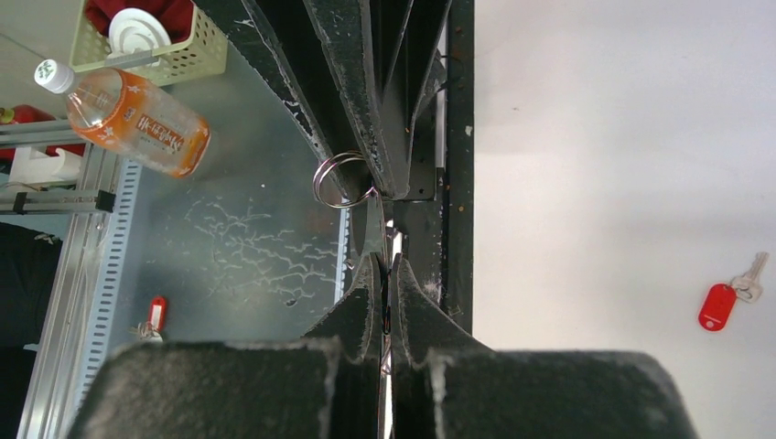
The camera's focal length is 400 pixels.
Query: If the image were displayed upside down on a monitor, which of the red key at (x=718, y=305) or the orange-labelled bottle at (x=128, y=114) would a viewer see further down the screen?
A. the orange-labelled bottle
B. the red key
Result: A
Query: Scanning the photo from right to left, which object comes up first: the red key at (x=718, y=305) or the orange-labelled bottle at (x=128, y=114)?
A. the red key
B. the orange-labelled bottle
Result: A
Query: Looking from the camera, where would a wedge on the orange-labelled bottle at (x=128, y=114) stop it from drifting sideways into the red key at (x=718, y=305), right or left?
A. right
B. left
Result: A
Query: Plotting raw top-origin pixel (x, y) centers on a standard y-up chart, which point sits nearer the chart's top, the red key at (x=718, y=305) or the orange-labelled bottle at (x=128, y=114)?
A. the orange-labelled bottle
B. the red key
Result: B
